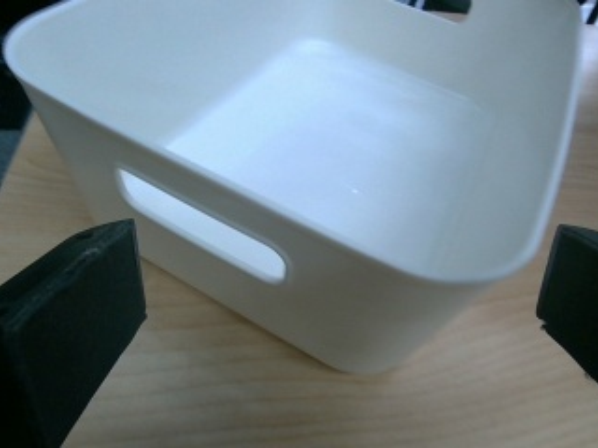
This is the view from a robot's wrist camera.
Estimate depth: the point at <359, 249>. 107 mm.
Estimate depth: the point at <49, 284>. 61 mm.
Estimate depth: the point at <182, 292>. 195 mm.
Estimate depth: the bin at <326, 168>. 260 mm.
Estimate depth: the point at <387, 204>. 247 mm.
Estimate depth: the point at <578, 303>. 77 mm.
